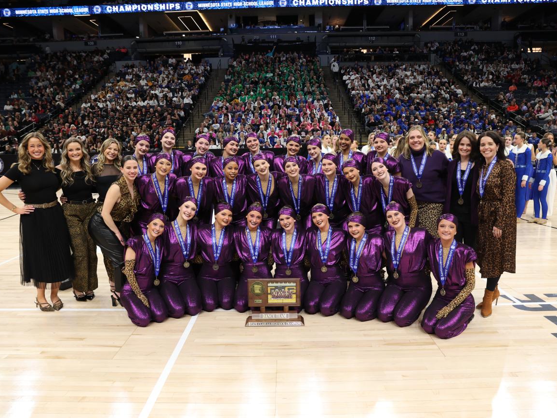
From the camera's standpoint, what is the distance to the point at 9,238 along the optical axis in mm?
8149

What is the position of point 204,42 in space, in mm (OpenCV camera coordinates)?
(-4552, -10251, 27092)

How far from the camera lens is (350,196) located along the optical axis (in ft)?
15.3

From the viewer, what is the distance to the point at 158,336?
13.0 ft

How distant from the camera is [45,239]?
14.2 ft

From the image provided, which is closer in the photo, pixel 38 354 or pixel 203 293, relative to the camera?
pixel 38 354

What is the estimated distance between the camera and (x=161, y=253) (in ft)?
14.2

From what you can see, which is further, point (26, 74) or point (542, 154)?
point (26, 74)

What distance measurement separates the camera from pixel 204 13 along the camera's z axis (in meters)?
29.8

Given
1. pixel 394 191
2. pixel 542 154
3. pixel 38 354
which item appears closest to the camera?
pixel 38 354

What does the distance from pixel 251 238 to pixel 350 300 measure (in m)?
1.14

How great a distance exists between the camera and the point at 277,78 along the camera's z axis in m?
20.0

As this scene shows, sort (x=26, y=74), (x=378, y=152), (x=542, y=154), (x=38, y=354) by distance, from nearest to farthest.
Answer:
(x=38, y=354) < (x=378, y=152) < (x=542, y=154) < (x=26, y=74)

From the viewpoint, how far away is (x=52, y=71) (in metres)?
24.6

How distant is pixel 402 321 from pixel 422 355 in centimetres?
49

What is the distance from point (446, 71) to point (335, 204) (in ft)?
70.9

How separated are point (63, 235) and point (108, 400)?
6.74 feet

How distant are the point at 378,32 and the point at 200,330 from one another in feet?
87.6

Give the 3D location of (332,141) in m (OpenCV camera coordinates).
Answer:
(1.01, -1.25, 8.27)

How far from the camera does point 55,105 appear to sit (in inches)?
802

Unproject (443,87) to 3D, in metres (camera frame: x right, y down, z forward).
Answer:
(7.28, -5.36, 19.53)

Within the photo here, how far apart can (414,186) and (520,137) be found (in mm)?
4846
